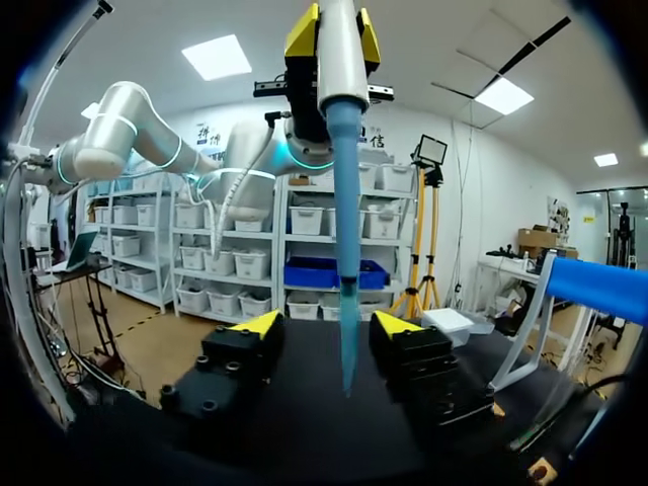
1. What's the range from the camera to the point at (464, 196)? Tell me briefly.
7.5 feet, roughly.
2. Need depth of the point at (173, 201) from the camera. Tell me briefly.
It's roughly 5.7 feet from the lens.
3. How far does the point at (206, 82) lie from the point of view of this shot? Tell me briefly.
The camera is 5.5 feet from the point at (206, 82).
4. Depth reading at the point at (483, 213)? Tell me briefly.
7.5 feet.
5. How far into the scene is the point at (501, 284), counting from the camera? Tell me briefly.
Approximately 7.3 feet.
